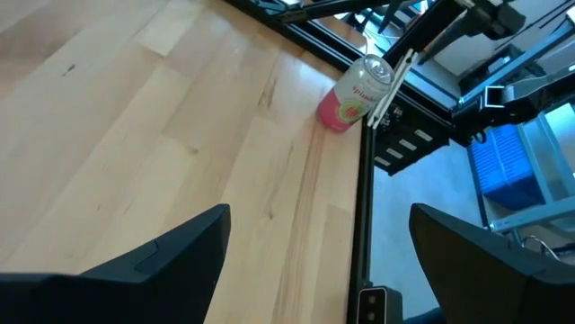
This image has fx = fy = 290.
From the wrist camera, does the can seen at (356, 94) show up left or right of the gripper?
right
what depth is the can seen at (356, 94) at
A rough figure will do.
41 cm
